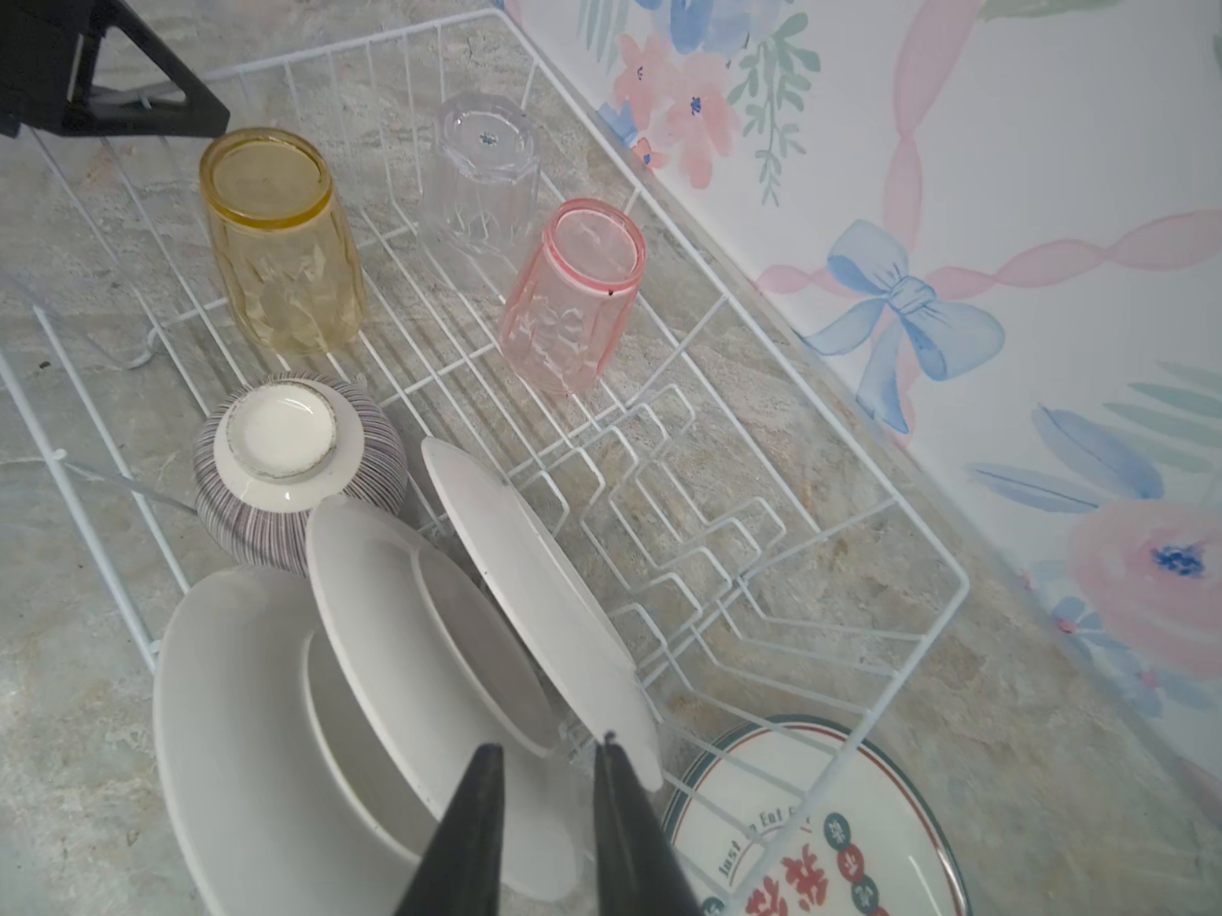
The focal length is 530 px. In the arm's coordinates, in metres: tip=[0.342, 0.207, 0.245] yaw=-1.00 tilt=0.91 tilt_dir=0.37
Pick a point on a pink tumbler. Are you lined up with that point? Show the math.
Pink tumbler: at (571, 303)
Where the gripper would land, going straight down: (440, 739)
Offset right in the image ≈ 0.049 m
Offset up in the image ≈ 0.215 m
Image right, in the arm's axes = (cos(yaw), sin(yaw)) = (cos(-1.00), sin(-1.00)) = (0.540, -0.841)
Image up, in the arm's axes = (-sin(yaw), cos(yaw)) = (0.841, 0.540)
Move = offset right · image right + offset up · image up = 0.049 · (0.540, -0.841) + 0.215 · (0.841, 0.540) = (0.207, 0.075) m
Goal = tip + move = (0.342, 0.207) + (0.207, 0.075) = (0.549, 0.282) m
Distance to move = √(0.207² + 0.075²) = 0.220 m
Lined up (within 0.02 m)? 0.220 ≥ 0.02, so no
